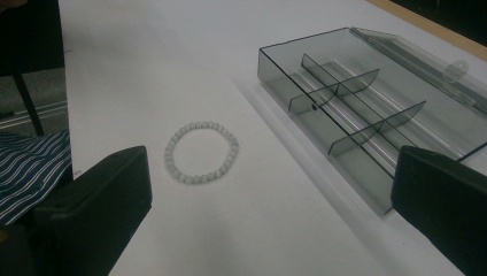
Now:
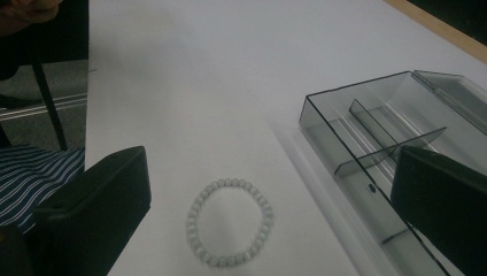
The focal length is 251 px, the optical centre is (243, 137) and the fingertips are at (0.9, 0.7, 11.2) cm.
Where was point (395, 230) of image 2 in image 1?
[343, 148]
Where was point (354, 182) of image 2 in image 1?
[307, 117]
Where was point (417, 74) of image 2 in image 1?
[355, 30]
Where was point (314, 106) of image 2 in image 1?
[268, 57]
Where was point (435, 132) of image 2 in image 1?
[370, 74]
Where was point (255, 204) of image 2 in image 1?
[223, 139]
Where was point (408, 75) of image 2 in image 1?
[347, 31]
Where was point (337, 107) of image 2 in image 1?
[289, 60]
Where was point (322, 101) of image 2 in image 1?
[274, 53]
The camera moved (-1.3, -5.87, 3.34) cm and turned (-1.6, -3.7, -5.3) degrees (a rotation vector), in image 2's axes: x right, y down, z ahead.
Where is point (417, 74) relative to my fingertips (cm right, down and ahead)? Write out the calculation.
In image 1: (355, 30)
Lens distortion: small
Without the rotation = (355, 30) rotated by (1.6, 3.7, 5.3) degrees = (387, 30)
Parallax in y = 30 − 74 = -44 px
Pixels from centre = 30 − 137 = -107 px
Depth = (focal length × move down − pixels from centre × move ahead) ÷ parallax = (251 × (-5.87) − (-107) × 3.34) ÷ (-44) = (-1473.37 − (-357.38)) ÷ (-44) = -1115.99 ÷ (-44) = 25.4 cm
Right of the camera ≈ 17.8 cm
Down from the camera ≈ -6.6 cm
Offset = (right, down, depth) − fingertips = (17.8, -6.6, 25.4) − (0.9, 0.7, 11.2) = (16.9, -7.3, 14.2) cm
Is that point where the fingertips would close? no
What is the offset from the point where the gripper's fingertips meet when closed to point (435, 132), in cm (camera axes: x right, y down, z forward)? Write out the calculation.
In image 1: (370, 74)
Lens distortion: small
Without the rotation = (370, 74) rotated by (1.6, 3.7, 5.3) degrees = (398, 77)
Parallax in y = 77 − 132 = -55 px
Pixels from centre = 77 − 137 = -60 px
Depth = (focal length × move down − pixels from centre × move ahead) ÷ parallax = (251 × (-5.87) − (-60) × 3.34) ÷ (-55) = (-1473.37 − (-200.4)) ÷ (-55) = -1272.97 ÷ (-55) = 23.1 cm
Right of the camera ≈ 18.0 cm
Down from the camera ≈ -0.5 cm
Offset = (right, down, depth) − fingertips = (18.0, -0.5, 23.1) − (0.9, 0.7, 11.2) = (17.1, -1.2, 11.9) cm
Is that point where the fingertips would close? no
